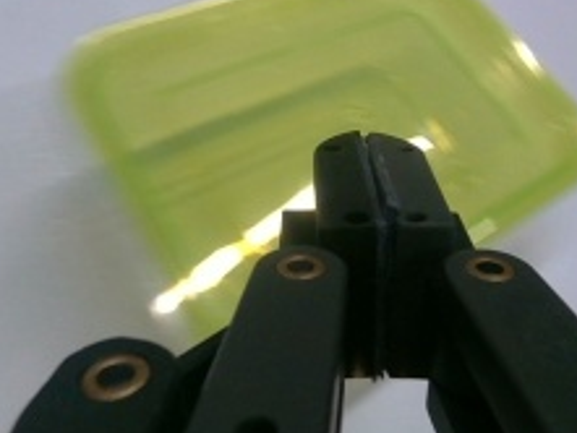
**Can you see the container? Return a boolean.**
True

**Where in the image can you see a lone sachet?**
No lone sachet in view, so I can't say.

